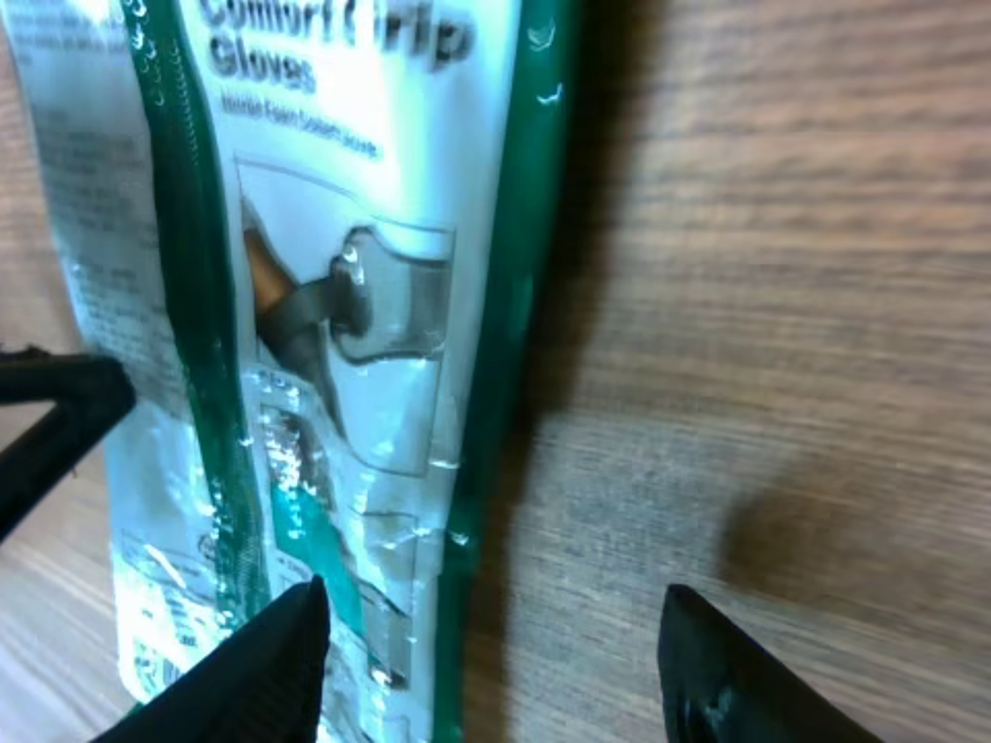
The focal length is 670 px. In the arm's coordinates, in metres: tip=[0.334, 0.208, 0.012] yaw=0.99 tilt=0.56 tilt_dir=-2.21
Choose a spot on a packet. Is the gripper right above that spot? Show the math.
Packet: at (300, 147)
Spot straight below the gripper: (567, 529)
Error right in the image ≈ -0.036 m
Error up in the image ≈ 0.061 m
Image right, in the arm's axes = (cos(yaw), sin(yaw)) = (cos(0.99), sin(0.99)) = (0.549, 0.836)
Image up, in the arm's axes = (-sin(yaw), cos(yaw)) = (-0.836, 0.549)
Move = error right × image right + error up × image up = -0.036 × (0.549, 0.836) + 0.061 × (-0.836, 0.549) = (-0.071, 0.003) m
New position = tip + move = (0.334, 0.208) + (-0.071, 0.003) = (0.263, 0.211) m
Length of the move = √((-0.071)² + 0.003²) = 0.071 m
Lined up (within 0.02 m)? 0.071 ≥ 0.02, so no
